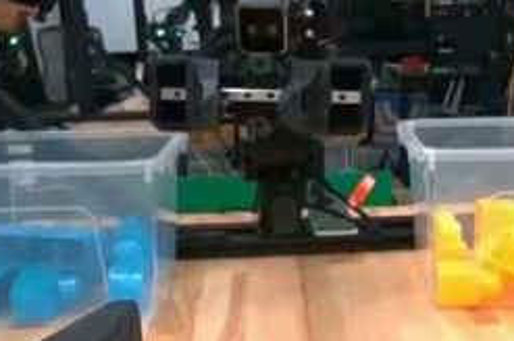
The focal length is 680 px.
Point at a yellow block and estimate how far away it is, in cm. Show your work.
Location: (467, 283)
Endpoints: (438, 284), (500, 284)
Span in pixels = 500 - 438 = 62 px
Physical span ≈ 5.6 cm
Depth = focal length × physical span / span in pixels = 680 × 5.6 / 62 = 61.4 cm
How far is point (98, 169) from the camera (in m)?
0.53
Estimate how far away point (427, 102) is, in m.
4.78
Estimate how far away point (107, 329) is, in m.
0.09
